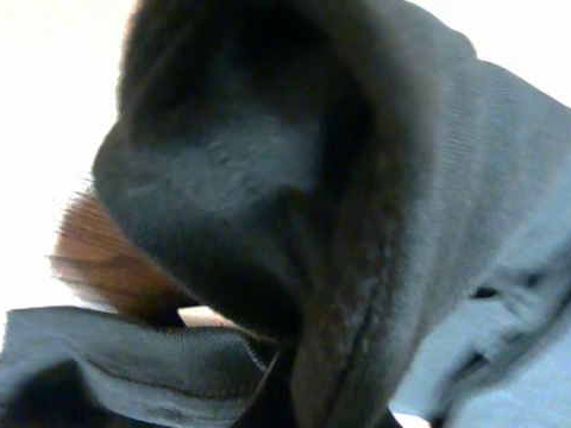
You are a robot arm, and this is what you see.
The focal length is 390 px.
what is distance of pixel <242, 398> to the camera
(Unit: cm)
19.3

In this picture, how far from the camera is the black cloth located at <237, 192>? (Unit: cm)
14.5

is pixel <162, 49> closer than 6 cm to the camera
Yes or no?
No.

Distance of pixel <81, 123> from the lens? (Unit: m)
0.149

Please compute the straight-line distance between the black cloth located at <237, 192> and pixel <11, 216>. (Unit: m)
0.096

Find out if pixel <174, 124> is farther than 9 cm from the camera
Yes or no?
Yes.

